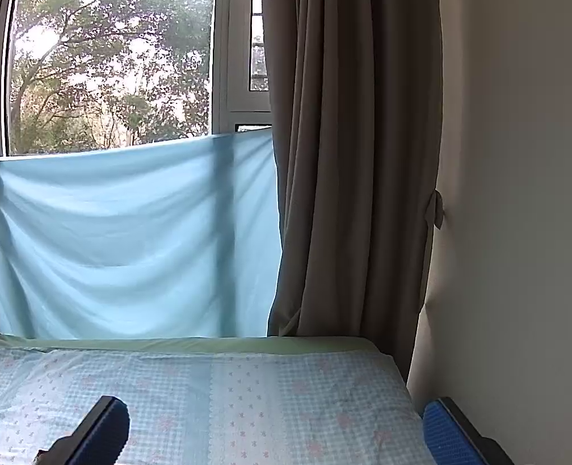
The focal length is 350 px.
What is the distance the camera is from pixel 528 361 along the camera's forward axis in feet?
1.877

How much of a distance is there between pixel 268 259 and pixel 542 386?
95.1 cm

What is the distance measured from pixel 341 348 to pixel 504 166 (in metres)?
0.708

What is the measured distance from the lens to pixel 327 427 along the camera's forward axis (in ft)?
2.333

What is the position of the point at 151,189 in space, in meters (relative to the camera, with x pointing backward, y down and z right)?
(-1.119, -0.158, -0.449)

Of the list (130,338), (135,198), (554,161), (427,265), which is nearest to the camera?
(554,161)

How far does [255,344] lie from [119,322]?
0.596 meters

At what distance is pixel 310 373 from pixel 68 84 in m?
1.294

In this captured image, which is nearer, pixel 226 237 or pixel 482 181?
pixel 482 181

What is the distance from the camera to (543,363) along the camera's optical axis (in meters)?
0.528

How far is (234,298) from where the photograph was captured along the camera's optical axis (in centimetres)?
126.1

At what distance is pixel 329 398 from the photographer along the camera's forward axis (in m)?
0.812

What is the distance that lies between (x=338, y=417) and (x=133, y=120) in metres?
1.126

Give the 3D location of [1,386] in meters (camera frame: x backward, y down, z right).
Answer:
(-0.717, 0.415, -0.874)

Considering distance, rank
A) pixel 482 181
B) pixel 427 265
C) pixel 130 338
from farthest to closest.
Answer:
pixel 130 338, pixel 427 265, pixel 482 181

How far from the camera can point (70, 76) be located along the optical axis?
1.014 m

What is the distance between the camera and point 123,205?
1118mm

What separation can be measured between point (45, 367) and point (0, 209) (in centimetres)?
68.1

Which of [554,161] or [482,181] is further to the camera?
[482,181]

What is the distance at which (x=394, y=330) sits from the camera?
108.9cm

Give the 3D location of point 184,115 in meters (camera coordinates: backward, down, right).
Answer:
(-1.113, -0.412, -0.338)

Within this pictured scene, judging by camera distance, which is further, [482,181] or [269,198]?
[269,198]

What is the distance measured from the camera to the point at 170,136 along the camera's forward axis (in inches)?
44.30
